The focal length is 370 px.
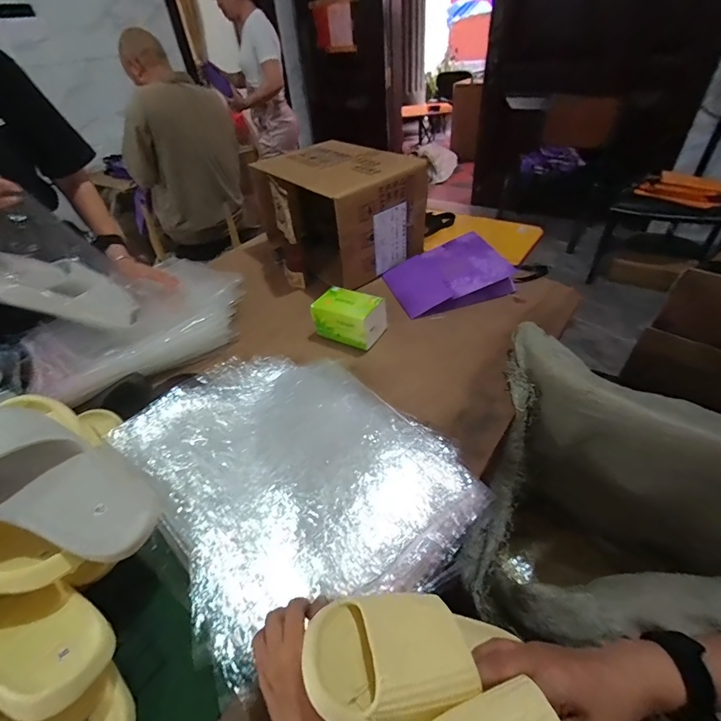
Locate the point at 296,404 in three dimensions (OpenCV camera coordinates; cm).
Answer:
(-10.8, 7.4, 62.6)

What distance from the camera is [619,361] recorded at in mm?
1435

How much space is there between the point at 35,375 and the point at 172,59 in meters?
2.179

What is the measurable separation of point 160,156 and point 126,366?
1.093 metres

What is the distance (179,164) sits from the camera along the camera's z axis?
1.432 m

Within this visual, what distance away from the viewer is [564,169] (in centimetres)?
179.8

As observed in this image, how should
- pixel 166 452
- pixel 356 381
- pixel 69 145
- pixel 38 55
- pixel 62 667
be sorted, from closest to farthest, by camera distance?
pixel 62 667 → pixel 166 452 → pixel 356 381 → pixel 69 145 → pixel 38 55

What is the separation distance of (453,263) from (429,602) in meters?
0.713

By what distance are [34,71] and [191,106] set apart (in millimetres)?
1192

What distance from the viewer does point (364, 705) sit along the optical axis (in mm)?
283

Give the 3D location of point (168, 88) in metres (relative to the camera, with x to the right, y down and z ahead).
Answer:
(-0.686, -0.969, 1.325)

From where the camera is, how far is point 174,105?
53.25 inches

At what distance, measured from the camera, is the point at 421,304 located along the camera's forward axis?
837 millimetres

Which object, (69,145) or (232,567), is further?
(69,145)

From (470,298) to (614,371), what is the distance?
0.953 metres

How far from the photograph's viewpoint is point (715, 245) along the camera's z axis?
5.408 feet

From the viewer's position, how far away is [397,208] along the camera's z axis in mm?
849

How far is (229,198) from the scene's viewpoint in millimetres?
1578

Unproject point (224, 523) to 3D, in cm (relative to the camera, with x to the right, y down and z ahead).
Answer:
(-17.4, 20.8, 47.5)

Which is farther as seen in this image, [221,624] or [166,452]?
[166,452]

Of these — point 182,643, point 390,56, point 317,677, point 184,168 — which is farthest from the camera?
point 390,56

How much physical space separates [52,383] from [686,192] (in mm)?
1988

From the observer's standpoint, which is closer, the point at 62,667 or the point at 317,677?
the point at 317,677
